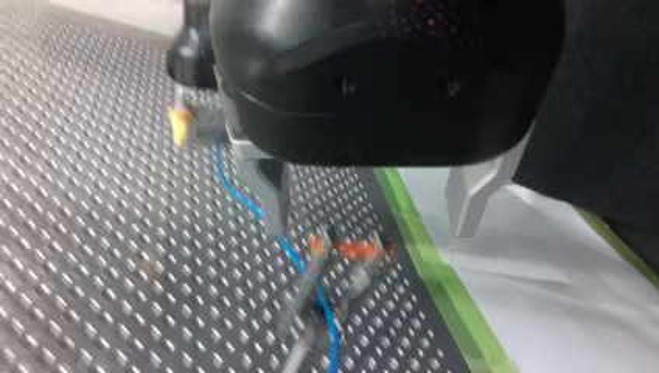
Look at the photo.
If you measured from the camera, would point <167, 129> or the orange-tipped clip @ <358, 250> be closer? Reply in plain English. Comparing point <167, 129> and the orange-tipped clip @ <358, 250>, the smaller distance from the camera belongs to the orange-tipped clip @ <358, 250>.
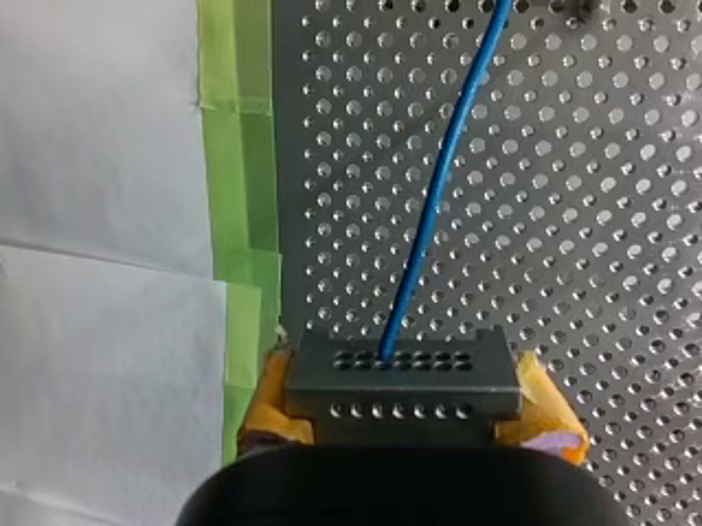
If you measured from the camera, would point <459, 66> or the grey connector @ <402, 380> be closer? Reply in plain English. Comparing point <459, 66> and the grey connector @ <402, 380>, the smaller distance from the camera belongs to the grey connector @ <402, 380>.
